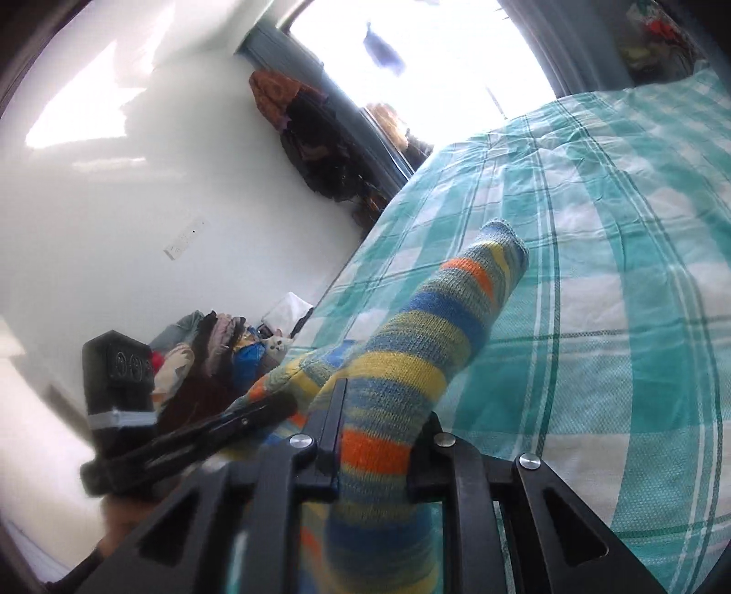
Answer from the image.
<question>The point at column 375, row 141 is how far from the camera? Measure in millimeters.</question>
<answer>2093mm</answer>
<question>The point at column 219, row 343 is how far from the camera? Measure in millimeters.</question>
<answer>1250mm</answer>
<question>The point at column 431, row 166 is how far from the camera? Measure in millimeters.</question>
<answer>972mm</answer>
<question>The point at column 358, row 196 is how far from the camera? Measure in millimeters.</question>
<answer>2163mm</answer>
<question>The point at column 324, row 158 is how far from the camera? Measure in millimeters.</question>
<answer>1858mm</answer>
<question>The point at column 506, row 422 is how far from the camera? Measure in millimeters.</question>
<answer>209mm</answer>
